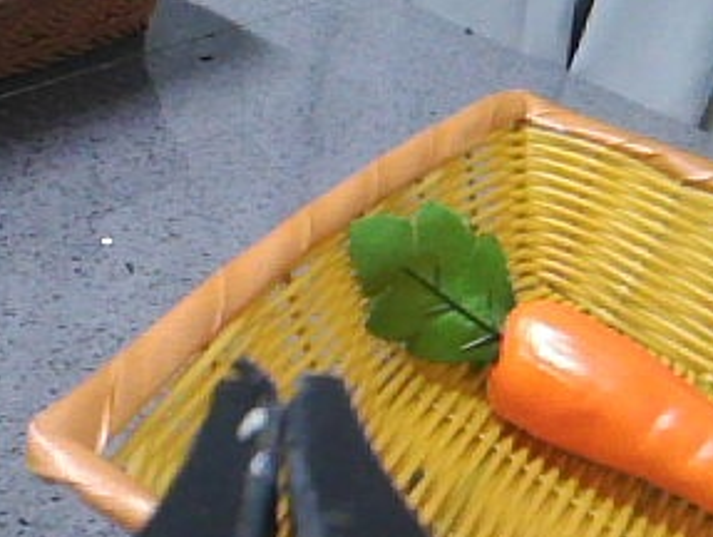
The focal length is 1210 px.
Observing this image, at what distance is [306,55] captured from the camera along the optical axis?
24.49 inches

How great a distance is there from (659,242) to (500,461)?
0.383ft

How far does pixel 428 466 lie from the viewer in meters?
0.366

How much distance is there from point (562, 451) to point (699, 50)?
33.8 cm

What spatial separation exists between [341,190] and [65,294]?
104 millimetres

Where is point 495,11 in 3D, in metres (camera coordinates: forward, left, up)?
(0.698, -0.081, 0.148)

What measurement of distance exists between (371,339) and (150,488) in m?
0.116

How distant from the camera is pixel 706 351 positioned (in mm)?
441

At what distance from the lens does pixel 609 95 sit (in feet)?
2.214

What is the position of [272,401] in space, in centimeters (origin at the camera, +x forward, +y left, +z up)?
(10.6, 0.7, -1.1)

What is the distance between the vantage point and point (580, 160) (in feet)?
1.503

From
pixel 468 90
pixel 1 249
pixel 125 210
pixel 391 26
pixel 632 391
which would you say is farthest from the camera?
pixel 391 26

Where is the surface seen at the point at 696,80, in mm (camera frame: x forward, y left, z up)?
(660, -182, 101)

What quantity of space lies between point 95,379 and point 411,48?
42.8 cm

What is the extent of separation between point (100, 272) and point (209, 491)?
33.7 centimetres

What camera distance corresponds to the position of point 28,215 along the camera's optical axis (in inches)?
17.21

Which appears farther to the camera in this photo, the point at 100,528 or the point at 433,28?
the point at 433,28

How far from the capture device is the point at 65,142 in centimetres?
48.6

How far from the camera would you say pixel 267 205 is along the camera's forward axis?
0.486 m

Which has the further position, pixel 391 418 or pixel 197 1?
pixel 197 1

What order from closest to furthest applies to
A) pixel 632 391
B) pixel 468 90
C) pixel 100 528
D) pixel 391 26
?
pixel 100 528 → pixel 632 391 → pixel 468 90 → pixel 391 26

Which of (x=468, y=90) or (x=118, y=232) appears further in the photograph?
(x=468, y=90)

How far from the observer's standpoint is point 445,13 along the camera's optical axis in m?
0.717
